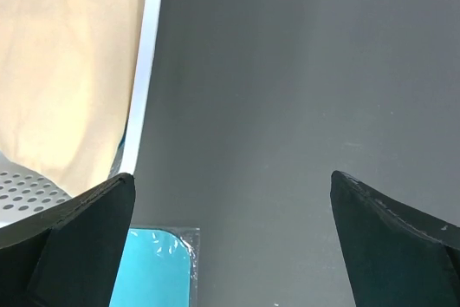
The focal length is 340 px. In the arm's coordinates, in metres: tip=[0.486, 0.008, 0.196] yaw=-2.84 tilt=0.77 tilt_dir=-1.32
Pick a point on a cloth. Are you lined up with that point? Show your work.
Cloth: at (46, 2)
Where the gripper would land if lowered vertically: (224, 138)
Gap right in the image ≈ -0.128 m
Gap up in the image ≈ 0.107 m
Image right, in the arm's axes = (cos(yaw), sin(yaw)) = (cos(-2.84), sin(-2.84)) = (-0.955, -0.297)
Image up, in the arm's axes = (-sin(yaw), cos(yaw)) = (0.297, -0.955)
Move = gap right × image right + gap up × image up = -0.128 × (-0.955, -0.297) + 0.107 × (0.297, -0.955) = (0.154, -0.064) m
New position = tip + move = (0.486, 0.008) + (0.154, -0.064) = (0.640, -0.056) m
Distance to move = √(0.154² + (-0.064)²) = 0.167 m
Lined up (within 0.02 m)? 0.167 ≥ 0.02, so no
